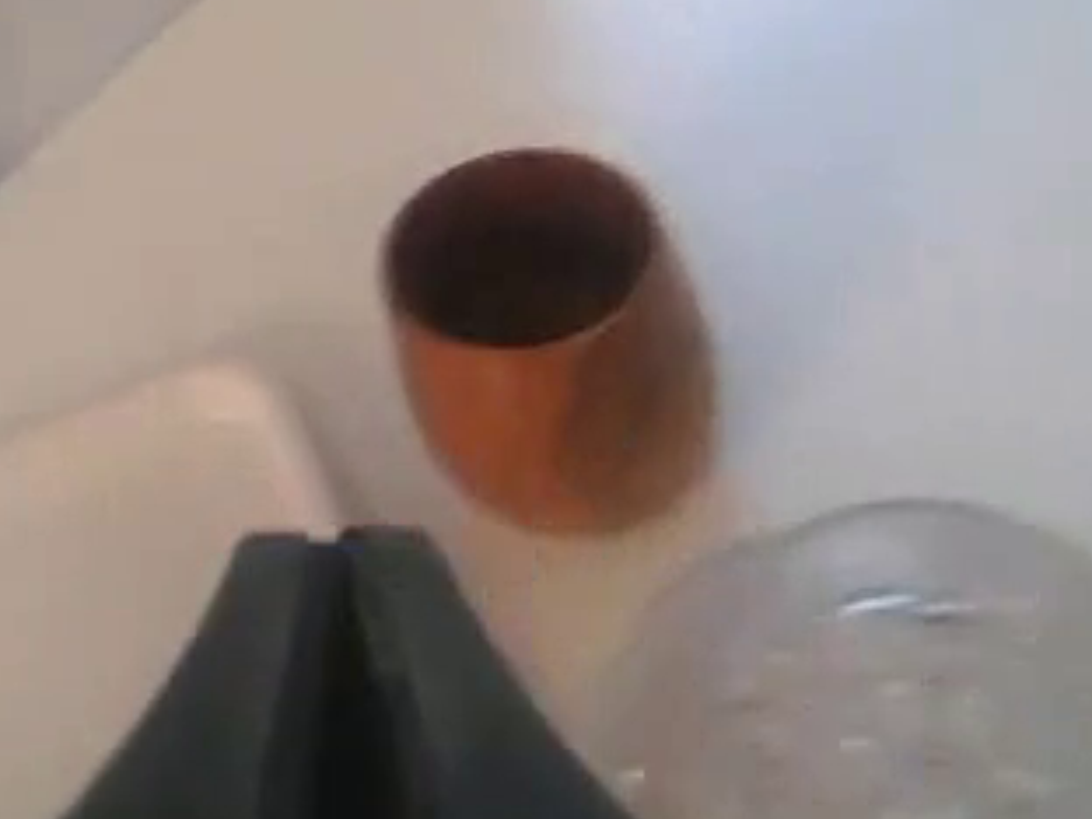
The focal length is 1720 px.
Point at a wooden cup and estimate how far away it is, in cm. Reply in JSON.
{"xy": [554, 348], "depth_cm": 37.2}
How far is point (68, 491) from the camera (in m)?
0.485
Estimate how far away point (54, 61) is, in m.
0.609
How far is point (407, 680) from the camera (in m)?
0.093
